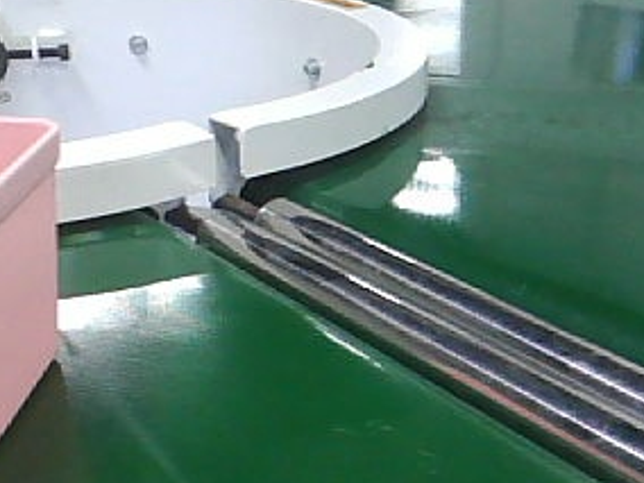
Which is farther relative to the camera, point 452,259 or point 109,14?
point 109,14

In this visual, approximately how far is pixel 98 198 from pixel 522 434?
0.291 m

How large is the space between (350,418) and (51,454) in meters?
0.117

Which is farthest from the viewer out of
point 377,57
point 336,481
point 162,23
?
point 162,23

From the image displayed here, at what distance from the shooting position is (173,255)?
598 mm

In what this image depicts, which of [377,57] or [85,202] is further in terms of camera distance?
[377,57]

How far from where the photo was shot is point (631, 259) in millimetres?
593

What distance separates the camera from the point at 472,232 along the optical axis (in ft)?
2.069

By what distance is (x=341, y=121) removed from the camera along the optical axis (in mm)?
716

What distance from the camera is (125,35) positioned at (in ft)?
3.669

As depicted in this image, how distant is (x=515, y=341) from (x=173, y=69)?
0.690 m

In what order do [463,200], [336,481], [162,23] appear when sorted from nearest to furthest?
[336,481]
[463,200]
[162,23]

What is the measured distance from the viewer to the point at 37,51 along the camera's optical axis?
110.1 centimetres

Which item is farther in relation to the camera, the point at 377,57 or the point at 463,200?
the point at 377,57

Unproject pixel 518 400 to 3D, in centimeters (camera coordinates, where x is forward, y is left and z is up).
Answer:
(46.0, -8.1, -6.6)

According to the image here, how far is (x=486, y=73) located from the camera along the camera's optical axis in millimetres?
955

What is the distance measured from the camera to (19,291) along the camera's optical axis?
423 millimetres

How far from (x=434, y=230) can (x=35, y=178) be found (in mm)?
268

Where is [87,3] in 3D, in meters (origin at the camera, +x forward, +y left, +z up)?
(1.111, 0.227, 0.230)

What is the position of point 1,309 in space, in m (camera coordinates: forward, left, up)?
(0.406, 0.115, -0.025)

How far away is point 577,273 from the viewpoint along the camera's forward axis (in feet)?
1.900

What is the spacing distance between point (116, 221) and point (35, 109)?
527 millimetres
